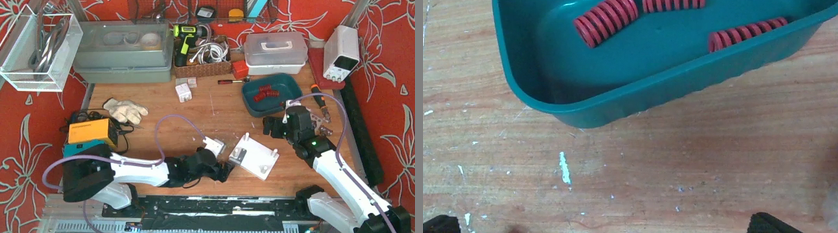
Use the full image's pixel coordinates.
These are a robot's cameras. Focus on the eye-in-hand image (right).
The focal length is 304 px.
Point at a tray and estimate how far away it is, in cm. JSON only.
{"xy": [587, 105], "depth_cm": 18.8}
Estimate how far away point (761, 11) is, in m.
0.253
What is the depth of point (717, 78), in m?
0.220
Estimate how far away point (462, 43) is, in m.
0.323
